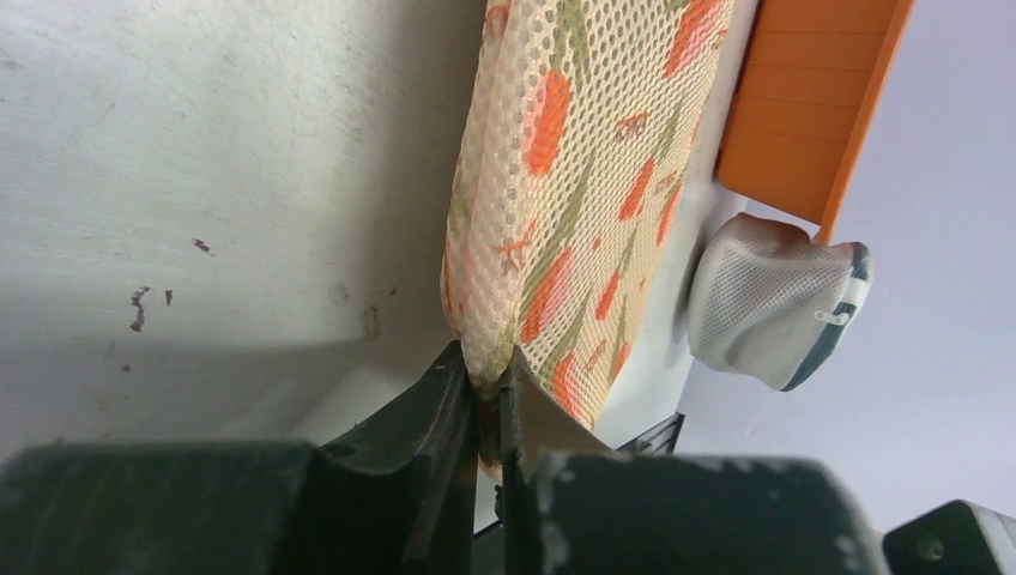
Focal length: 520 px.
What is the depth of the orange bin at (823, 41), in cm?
42.8
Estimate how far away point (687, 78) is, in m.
0.204
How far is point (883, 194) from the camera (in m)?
0.703
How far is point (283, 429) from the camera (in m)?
0.135
